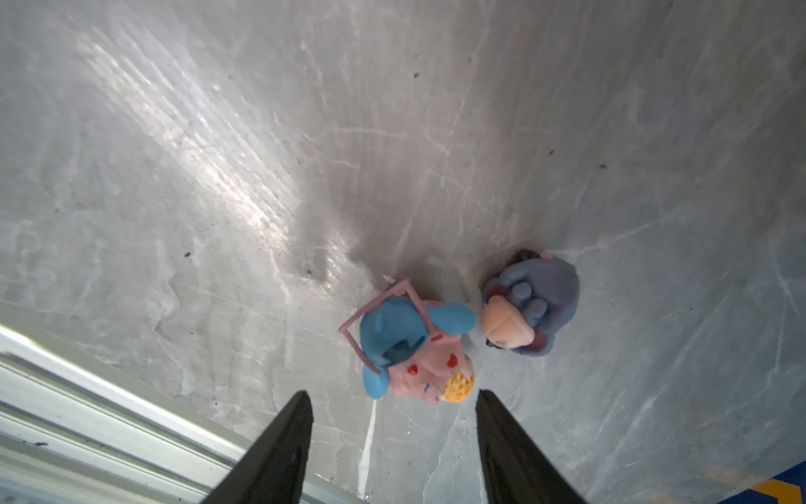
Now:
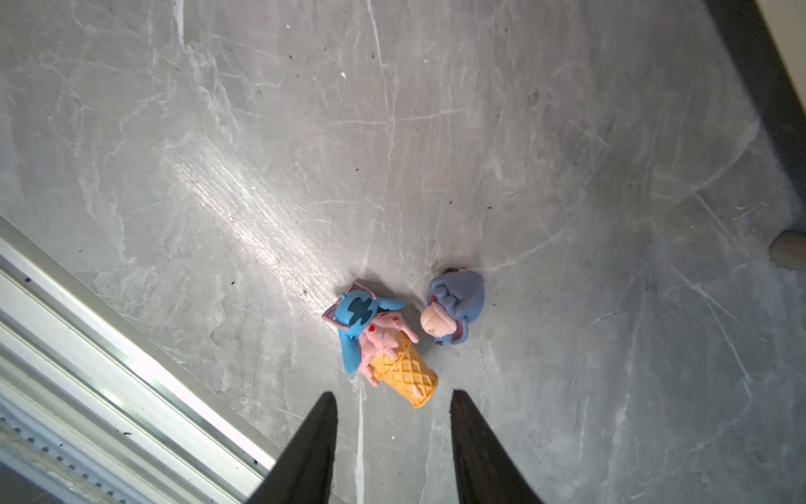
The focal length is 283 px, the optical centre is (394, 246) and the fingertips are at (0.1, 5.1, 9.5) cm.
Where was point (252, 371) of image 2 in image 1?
[227, 371]
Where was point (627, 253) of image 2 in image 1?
[736, 242]
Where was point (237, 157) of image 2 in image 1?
[180, 16]
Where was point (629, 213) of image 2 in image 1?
[765, 191]
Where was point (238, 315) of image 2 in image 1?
[200, 301]
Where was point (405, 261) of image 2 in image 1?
[464, 235]
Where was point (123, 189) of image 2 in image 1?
out of view
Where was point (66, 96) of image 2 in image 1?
out of view
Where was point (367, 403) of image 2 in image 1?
[383, 402]
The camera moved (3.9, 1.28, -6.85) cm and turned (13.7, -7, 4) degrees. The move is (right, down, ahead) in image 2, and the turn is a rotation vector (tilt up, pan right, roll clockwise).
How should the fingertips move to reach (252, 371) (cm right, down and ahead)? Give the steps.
In image 1: (227, 371)
Lens distortion: small
Corrected for the turn = (227, 371) rotated by (-13.7, 7, -4) degrees = (262, 463)
Shift in y = 463 - 371 = 92 px
Pixels from centre = 463 - 246 = 217 px
Depth = (focal length * move down - pixels from centre * move ahead) / shift = (283 * 1.28 - 217 * (-6.85)) / 92 = (362.24 - (-1486.45)) / 92 = 1848.69 / 92 = 20.1 cm
Right of the camera: about -10.1 cm
Down from the camera: about 8.3 cm
From the fingertips = (right, down, depth) - fingertips = (-10.1, 8.3, 20.1) - (0.1, 5.1, 9.5) = (-10.2, 3.2, 10.6) cm
Between the fingers? no
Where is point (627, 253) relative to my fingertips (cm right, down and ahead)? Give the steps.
In image 1: (736, 242)
Lens distortion: small
Corrected for the turn = (736, 242) rotated by (-13.7, 7, -4) degrees = (845, 286)
Shift in x = 845 - 627 = 218 px
Pixels from centre = 845 - 394 = 451 px
Depth = (focal length * move right - pixels from centre * move ahead) / shift = (283 * 3.9 - 451 * (-6.85)) / 218 = (1103.7 - (-3089.35)) / 218 = 4193.05 / 218 = 19.2 cm
Right of the camera = (x - centre x) * depth / focal length = (627 - 394) * 19.2 / 283 = 15.8 cm
Down from the camera = (y - centre y) * depth / focal length = (253 - 246) * 19.2 / 283 = 0.5 cm
From the fingertips = (right, down, depth) - fingertips = (15.8, 0.5, 19.2) - (0.1, 5.1, 9.5) = (15.7, -4.6, 9.7) cm
Between the fingers? no
